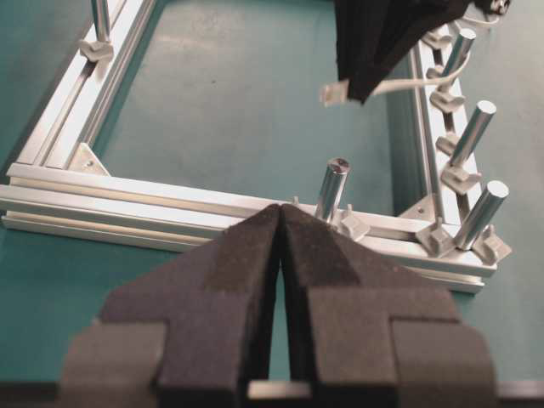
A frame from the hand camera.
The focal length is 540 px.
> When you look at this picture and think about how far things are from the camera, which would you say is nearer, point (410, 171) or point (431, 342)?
Point (431, 342).
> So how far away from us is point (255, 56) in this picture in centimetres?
48.8 cm.
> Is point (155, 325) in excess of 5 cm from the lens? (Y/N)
Y.
